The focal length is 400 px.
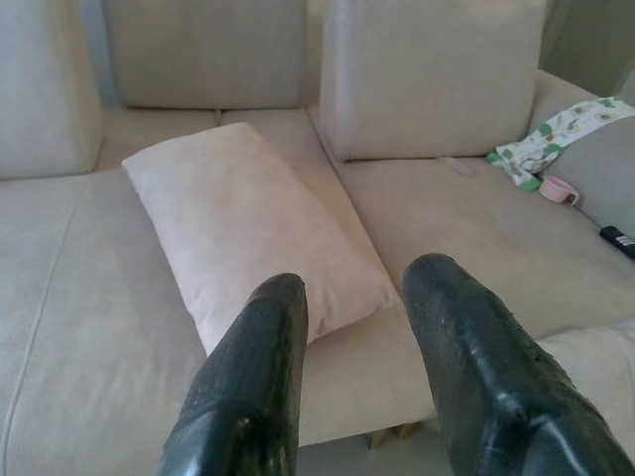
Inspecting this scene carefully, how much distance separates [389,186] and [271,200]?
1.396 feet

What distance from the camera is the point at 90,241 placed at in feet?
2.334

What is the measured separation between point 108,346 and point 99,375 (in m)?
0.043

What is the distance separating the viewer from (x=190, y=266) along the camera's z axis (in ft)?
1.877

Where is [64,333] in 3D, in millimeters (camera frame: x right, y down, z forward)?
(-365, 129, 574)

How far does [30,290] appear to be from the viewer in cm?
62.2

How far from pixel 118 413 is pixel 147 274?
0.738 ft

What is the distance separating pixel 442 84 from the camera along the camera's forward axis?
3.282 ft

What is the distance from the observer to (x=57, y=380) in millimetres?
529

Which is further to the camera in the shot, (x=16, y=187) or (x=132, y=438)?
(x=16, y=187)

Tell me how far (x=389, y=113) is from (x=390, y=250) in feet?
1.254

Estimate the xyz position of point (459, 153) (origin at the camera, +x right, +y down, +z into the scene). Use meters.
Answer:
(0.398, -0.254, 1.101)

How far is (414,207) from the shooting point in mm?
914

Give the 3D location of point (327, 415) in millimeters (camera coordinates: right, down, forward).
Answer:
(16, 243, 568)

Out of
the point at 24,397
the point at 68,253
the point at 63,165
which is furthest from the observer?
the point at 63,165

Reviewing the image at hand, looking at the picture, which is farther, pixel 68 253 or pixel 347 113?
pixel 347 113

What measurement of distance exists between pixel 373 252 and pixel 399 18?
0.558 m

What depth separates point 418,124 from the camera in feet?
3.376

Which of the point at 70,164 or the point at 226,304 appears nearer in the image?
the point at 226,304

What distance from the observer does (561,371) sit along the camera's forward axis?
6.5 cm

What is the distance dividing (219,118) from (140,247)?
2.075 ft

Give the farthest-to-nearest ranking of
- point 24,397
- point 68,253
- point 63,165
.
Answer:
point 63,165 → point 68,253 → point 24,397

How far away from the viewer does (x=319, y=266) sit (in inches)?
21.86
